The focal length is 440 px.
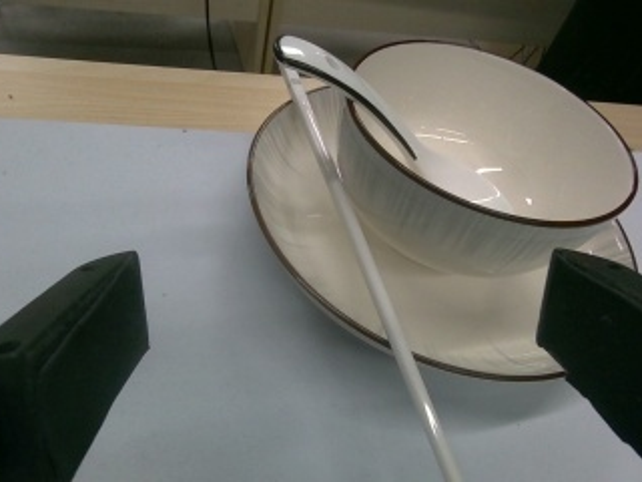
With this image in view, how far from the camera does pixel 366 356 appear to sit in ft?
0.583

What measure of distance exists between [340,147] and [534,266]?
0.085 meters

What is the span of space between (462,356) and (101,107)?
0.255m

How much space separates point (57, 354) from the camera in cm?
6.2

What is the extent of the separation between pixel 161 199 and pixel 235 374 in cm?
9.3

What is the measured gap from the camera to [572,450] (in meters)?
0.173

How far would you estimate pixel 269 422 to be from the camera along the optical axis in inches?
6.00

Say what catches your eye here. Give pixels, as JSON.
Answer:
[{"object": "thin white chopstick", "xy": [366, 266]}]

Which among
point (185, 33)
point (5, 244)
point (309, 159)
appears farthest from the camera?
point (185, 33)

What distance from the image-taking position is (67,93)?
0.272 meters

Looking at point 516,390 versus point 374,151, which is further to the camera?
point 516,390

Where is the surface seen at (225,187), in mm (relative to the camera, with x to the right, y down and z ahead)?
(-49, -27, 218)

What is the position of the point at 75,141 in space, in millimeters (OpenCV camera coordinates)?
(-125, -51, 214)

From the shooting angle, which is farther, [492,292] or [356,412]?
[492,292]

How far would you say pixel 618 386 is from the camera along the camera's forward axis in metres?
0.072

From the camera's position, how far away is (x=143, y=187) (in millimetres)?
206

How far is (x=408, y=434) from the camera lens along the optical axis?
16.2 centimetres

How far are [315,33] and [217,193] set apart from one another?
64.39 inches
